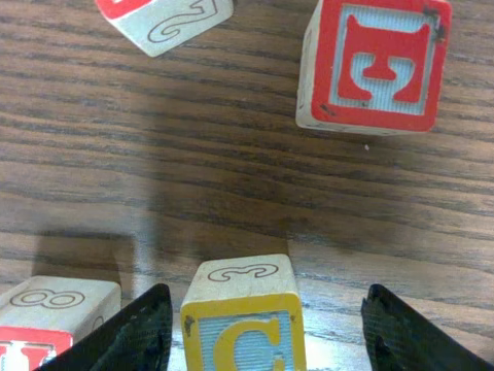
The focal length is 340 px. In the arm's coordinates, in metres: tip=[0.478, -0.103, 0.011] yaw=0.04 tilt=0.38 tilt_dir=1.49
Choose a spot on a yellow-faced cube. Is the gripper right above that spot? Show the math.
Yellow-faced cube: at (240, 312)
Going straight down, the gripper lands at: (261, 304)
Error right in the image ≈ -0.005 m
Error up in the image ≈ 0.004 m
Image right, in the arm's axes = (cos(yaw), sin(yaw)) = (cos(0.04), sin(0.04)) = (0.999, 0.040)
Image up, in the arm's axes = (-sin(yaw), cos(yaw)) = (-0.040, 0.999)
Move = error right × image right + error up × image up = -0.005 × (0.999, 0.040) + 0.004 × (-0.040, 0.999) = (-0.005, 0.004) m
Goal = tip + move = (0.478, -0.103) + (-0.005, 0.004) = (0.473, -0.099) m
Length of the move = √((-0.005)² + 0.004²) = 0.006 m
Lined up (within 0.02 m)? 0.006 < 0.02, so yes
